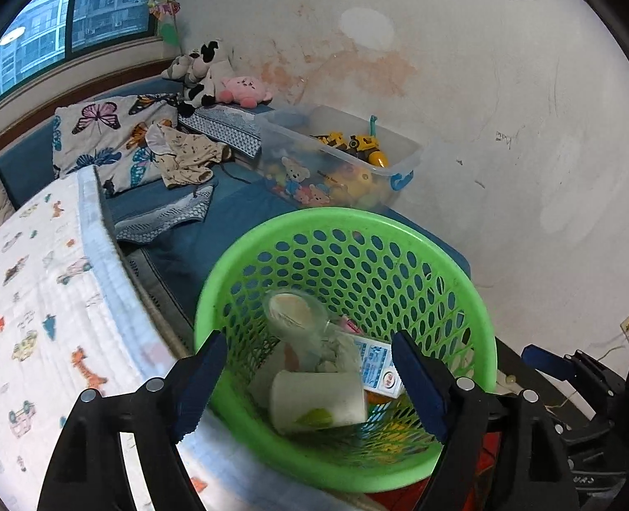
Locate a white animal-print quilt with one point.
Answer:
(31, 299)

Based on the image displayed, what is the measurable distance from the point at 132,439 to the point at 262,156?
0.778 metres

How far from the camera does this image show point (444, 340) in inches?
10.22

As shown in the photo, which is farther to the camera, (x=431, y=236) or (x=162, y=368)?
(x=431, y=236)

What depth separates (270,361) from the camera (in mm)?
268

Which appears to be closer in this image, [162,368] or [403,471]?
[403,471]

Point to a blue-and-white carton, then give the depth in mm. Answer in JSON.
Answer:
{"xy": [378, 368], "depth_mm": 286}

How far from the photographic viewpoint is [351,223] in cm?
28.8

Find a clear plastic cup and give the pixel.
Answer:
(294, 312)

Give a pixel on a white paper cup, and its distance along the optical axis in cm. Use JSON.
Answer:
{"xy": [316, 401], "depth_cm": 21.8}

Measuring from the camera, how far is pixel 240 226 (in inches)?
27.04

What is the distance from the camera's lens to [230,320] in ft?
0.712

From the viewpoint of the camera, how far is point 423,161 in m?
0.726

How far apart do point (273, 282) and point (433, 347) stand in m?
0.212

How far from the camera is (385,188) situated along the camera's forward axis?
1.990 feet

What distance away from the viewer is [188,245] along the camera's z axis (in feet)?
2.004

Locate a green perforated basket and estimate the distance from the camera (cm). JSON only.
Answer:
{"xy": [480, 316], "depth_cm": 21.8}

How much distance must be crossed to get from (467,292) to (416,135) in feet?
2.084

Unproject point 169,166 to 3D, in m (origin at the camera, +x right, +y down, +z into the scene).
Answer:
(-0.524, -0.333, 0.784)

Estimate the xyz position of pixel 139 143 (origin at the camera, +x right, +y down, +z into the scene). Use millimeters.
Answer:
(-683, -453, 759)

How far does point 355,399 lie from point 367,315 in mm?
166
